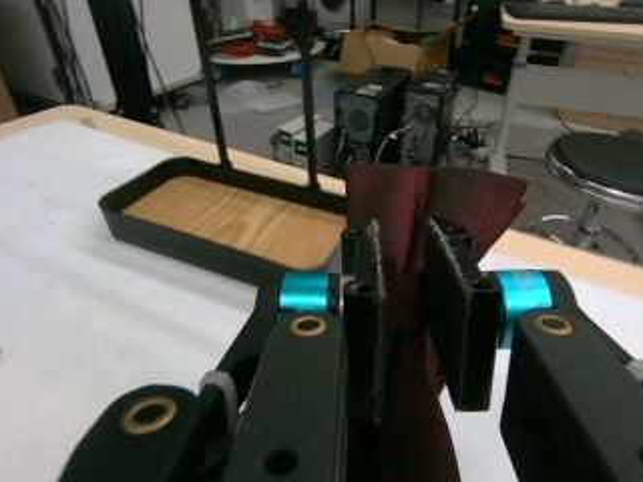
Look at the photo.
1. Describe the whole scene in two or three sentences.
A black two-fingered gripper with bright blue parts is over a white-topped table, with a piece of dark red fabric at its fingers. A black-rimmed tray with a wooden base and upright black bars sits on the table. Behind it is a cluttered room with dark computer-like boxes, cables, an open cardboard box and a round black stool.
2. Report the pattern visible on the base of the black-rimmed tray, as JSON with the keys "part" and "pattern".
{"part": "tray base", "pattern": "wood grain"}
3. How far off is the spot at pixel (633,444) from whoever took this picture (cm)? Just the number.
4.4
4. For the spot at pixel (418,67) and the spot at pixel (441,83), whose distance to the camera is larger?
spot at pixel (418,67)
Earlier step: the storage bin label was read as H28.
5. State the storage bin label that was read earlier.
The storage bin label was read as H28.
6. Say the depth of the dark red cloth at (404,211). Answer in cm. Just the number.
13.2
